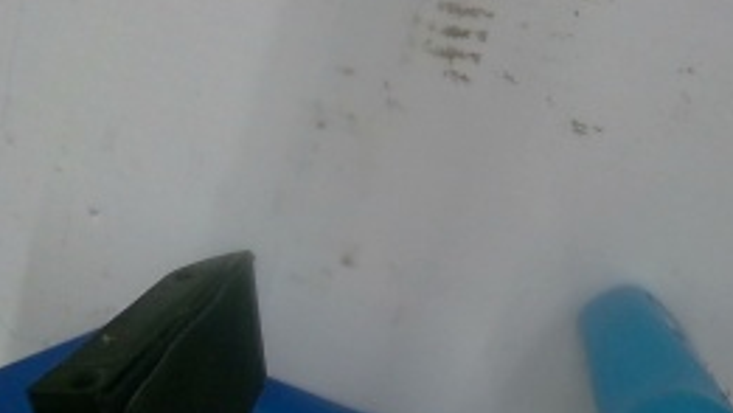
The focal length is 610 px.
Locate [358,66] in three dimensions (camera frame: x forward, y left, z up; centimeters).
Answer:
(33.2, 0.3, 7.4)

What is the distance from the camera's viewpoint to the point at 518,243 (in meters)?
0.32

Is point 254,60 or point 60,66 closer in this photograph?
point 254,60

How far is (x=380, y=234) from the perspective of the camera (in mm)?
339

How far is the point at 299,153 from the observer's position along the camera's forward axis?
34.6 centimetres

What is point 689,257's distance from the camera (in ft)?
0.98

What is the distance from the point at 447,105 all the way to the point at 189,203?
0.519 ft

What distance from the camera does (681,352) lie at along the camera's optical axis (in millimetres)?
217

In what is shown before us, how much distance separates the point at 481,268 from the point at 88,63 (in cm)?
24.9

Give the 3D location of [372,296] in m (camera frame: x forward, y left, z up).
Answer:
(0.345, -0.004, -0.051)

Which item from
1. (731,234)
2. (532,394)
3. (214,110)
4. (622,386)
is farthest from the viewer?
(214,110)

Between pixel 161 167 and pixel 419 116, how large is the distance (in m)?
0.15

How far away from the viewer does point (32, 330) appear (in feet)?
1.32

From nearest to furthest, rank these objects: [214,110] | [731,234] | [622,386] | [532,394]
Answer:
[622,386]
[731,234]
[532,394]
[214,110]

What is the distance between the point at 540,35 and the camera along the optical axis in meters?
0.30

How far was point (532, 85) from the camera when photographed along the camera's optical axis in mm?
309

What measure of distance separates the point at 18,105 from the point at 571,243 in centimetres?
32.5

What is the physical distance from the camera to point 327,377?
357 millimetres

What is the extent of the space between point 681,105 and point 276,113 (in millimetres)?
213

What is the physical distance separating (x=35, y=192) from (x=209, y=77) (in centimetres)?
13.1

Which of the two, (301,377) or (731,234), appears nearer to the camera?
(731,234)

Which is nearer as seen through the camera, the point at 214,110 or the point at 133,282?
the point at 214,110

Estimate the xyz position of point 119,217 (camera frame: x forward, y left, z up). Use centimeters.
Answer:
(37.9, 14.2, -0.7)
